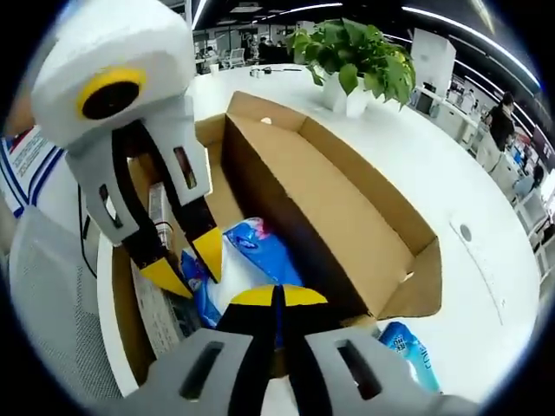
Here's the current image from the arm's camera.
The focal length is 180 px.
Estimate the camera's range to the surface at column 385, row 139. I need it in inches. No need to be exact. Answer in JSON.
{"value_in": 15}
From where this photo was taken, how far away is the surface at column 241, row 284? I need it in inches. No need to be exact. Answer in JSON.
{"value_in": 5}
the surface at column 185, row 322 or the surface at column 291, row 76 nearer to camera
Answer in JSON.
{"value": "surface at column 185, row 322"}
Give the depth of the surface at column 316, row 210 relative to the camera. I need it in inches. No need to be exact. Answer in JSON.
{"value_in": 5}
Report the depth value at the surface at column 166, row 319. I need it in inches. No need to be exact. Answer in JSON.
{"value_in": 4}
What's the camera's distance to the surface at column 302, row 201? I need it in inches. No need to be exact. Answer in JSON.
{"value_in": 5}
